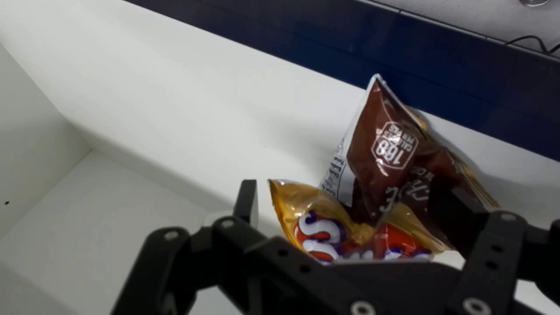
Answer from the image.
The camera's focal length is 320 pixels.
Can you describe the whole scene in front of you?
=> Black gripper parts fill the bottom of the view, close to a shiny brown bag and a golden-orange bag with white and purple lettering. The bags are against smooth white surfaces, with a white corner on the left. A dark blue band runs diagonally across the top, with a lighter grey area and a thin dark wire beyond it.
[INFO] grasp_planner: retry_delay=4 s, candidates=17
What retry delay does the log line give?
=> The log line gives a retry delay of 4 s.
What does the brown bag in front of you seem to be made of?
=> It seems to be made of thin, shiny plastic film.
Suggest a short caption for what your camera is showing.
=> Gripper reaching for snack bags
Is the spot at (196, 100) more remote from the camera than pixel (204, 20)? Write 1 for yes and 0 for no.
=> 1
